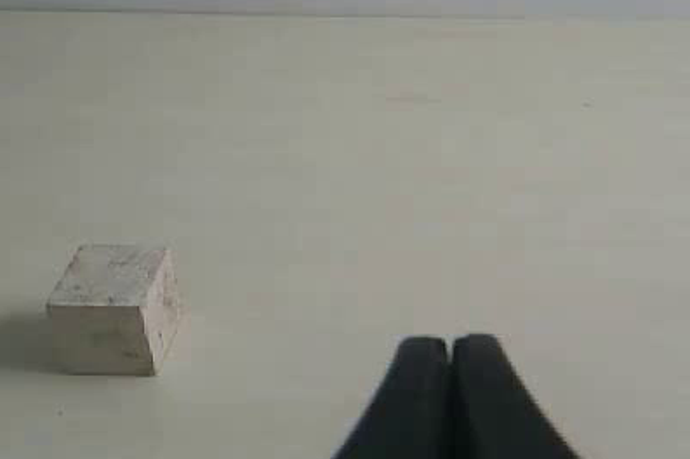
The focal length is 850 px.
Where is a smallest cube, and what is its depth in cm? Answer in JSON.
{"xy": [115, 312], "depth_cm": 34.3}
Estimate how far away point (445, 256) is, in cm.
42.8
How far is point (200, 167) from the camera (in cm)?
49.8
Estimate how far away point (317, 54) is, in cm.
62.7
